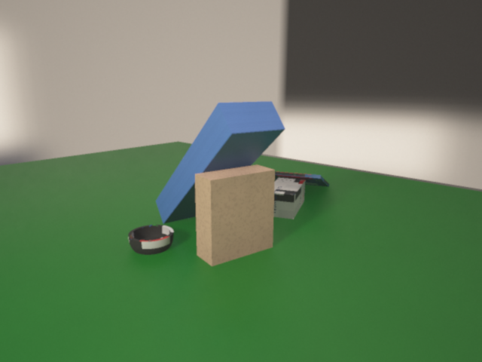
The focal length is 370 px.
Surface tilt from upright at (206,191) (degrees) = 0 deg
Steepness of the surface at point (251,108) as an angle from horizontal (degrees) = 50 deg
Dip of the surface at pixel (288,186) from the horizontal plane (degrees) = 0 deg
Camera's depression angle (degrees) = 15 deg
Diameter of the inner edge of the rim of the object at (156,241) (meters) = 0.04 m
